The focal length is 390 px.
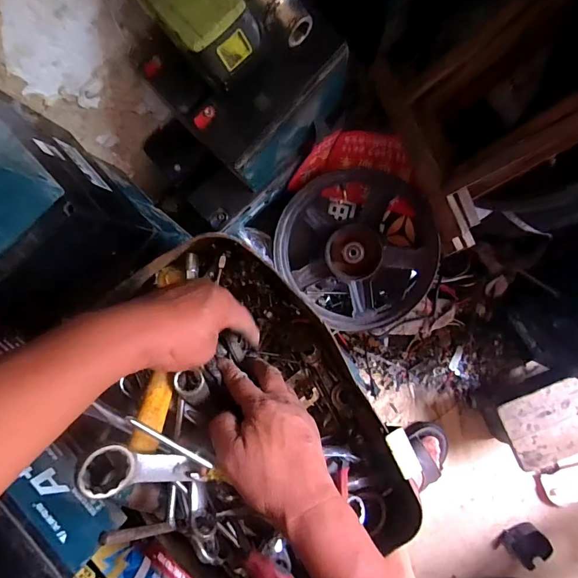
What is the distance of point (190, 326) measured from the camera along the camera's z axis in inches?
12.65

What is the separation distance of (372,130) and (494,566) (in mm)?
1099

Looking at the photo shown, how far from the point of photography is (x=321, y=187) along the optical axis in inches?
25.44

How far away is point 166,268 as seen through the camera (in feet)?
1.54

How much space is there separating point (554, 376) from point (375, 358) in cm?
40.4

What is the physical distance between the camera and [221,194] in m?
0.61

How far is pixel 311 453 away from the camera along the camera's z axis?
351 millimetres

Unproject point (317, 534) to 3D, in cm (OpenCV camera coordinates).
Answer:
(2.2, 18.8, 29.8)

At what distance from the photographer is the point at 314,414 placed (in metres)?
0.49

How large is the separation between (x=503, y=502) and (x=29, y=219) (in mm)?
1176

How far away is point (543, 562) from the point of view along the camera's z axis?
0.99 meters

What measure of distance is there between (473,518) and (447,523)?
0.213ft

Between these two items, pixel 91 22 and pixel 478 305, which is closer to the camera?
pixel 91 22

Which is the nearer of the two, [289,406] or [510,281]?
[289,406]

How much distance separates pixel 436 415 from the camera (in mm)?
986

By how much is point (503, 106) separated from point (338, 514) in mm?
604

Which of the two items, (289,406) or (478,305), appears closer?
(289,406)

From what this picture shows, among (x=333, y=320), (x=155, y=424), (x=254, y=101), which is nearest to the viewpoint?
(x=155, y=424)

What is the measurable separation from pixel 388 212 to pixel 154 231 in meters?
0.40

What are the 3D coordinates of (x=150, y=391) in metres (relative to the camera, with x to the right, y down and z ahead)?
(-0.132, 0.098, 0.374)

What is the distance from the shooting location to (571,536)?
3.246ft

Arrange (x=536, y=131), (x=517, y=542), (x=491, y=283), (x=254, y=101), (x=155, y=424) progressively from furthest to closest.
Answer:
1. (x=517, y=542)
2. (x=491, y=283)
3. (x=536, y=131)
4. (x=254, y=101)
5. (x=155, y=424)

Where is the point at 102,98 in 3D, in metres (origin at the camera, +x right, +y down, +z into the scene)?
(-0.221, -0.225, 0.471)
